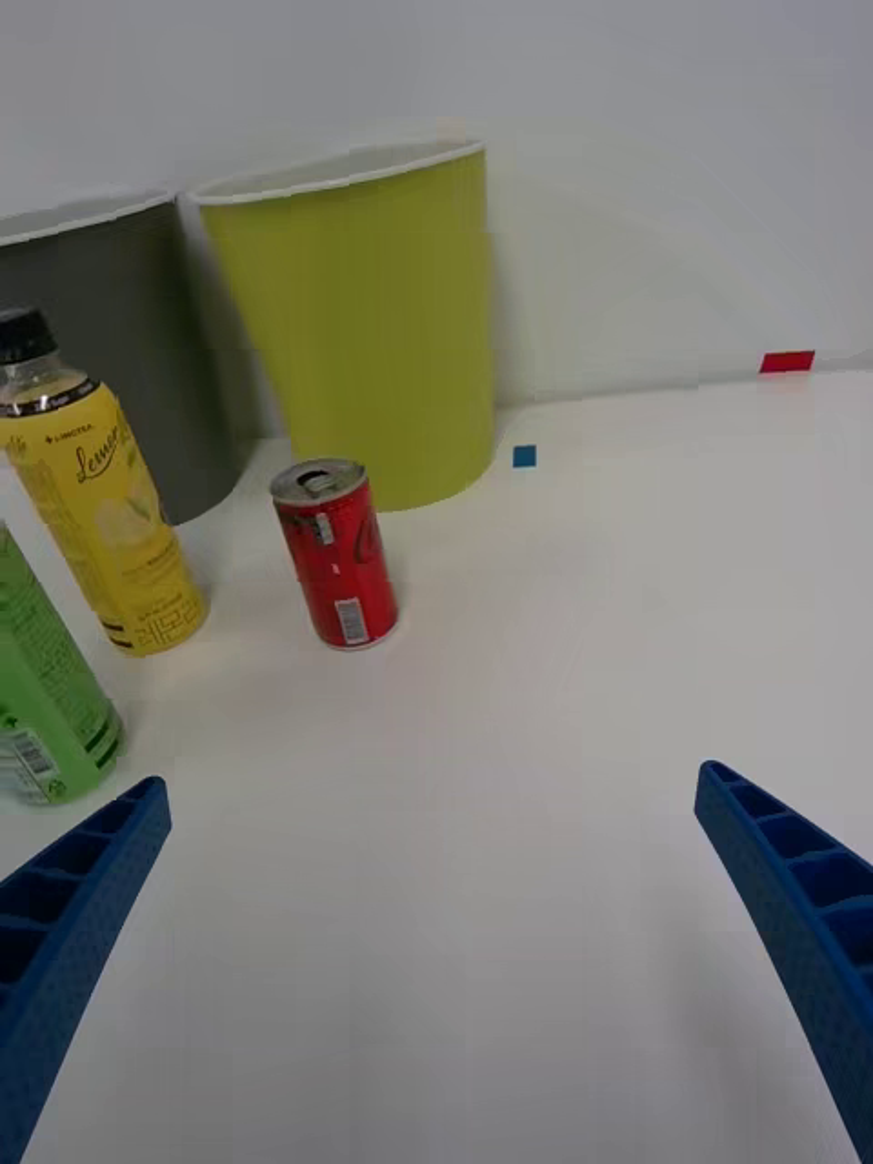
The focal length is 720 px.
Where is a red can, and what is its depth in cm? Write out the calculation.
Location: (335, 553)
Edge pixels: (313, 461), (357, 648)
Span in the image = √((357 - 313)² + (648 - 461)²) = 192 px
True span ≈ 11.1 cm
Distance from the camera = focal length × true span / span in the image = 720 × 11.1 / 192 = 41.6 cm
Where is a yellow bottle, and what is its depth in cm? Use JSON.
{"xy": [102, 515], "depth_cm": 39.4}
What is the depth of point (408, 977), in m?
0.27
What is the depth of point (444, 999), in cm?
26.0
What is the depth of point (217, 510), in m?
0.60
